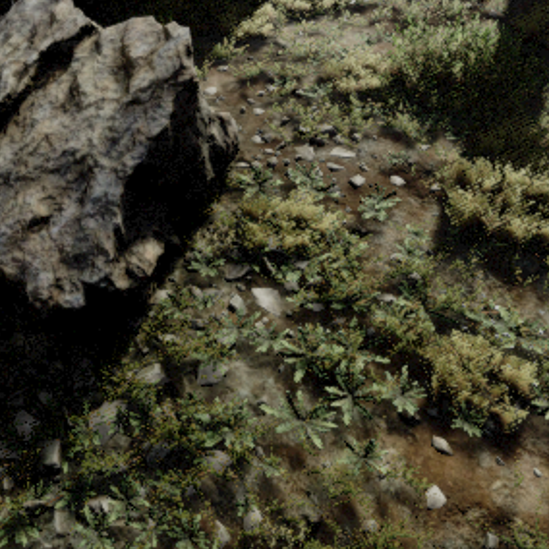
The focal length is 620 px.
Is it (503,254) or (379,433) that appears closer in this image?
(379,433)

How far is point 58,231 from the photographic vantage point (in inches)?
153

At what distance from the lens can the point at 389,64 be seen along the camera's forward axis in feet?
20.2

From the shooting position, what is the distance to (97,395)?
13.4ft

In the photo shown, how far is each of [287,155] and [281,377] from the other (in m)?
2.25

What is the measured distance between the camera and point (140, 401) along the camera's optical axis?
4.07 m

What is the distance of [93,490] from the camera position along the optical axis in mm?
3662

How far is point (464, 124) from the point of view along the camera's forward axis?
19.1ft

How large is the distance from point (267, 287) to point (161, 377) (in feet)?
3.45

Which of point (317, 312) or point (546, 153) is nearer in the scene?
point (317, 312)

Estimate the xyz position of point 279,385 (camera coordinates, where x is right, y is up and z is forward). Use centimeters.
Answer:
(1, -68, 419)

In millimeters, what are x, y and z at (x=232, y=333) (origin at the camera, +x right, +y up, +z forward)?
(-306, -378, 4372)

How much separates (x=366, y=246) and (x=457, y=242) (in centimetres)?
69

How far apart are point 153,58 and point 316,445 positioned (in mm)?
2755

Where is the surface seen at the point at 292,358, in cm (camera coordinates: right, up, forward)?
(10, -52, 426)

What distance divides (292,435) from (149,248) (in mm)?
1515

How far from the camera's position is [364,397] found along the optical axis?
4.11 metres

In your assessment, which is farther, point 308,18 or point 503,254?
point 308,18

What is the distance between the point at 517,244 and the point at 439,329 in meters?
1.01

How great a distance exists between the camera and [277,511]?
3.71 m

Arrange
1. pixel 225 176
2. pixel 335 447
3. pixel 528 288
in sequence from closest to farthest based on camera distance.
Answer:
pixel 335 447 < pixel 528 288 < pixel 225 176

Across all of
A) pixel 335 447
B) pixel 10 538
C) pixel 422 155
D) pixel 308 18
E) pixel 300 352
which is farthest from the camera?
pixel 308 18

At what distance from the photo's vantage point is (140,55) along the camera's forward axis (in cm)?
426
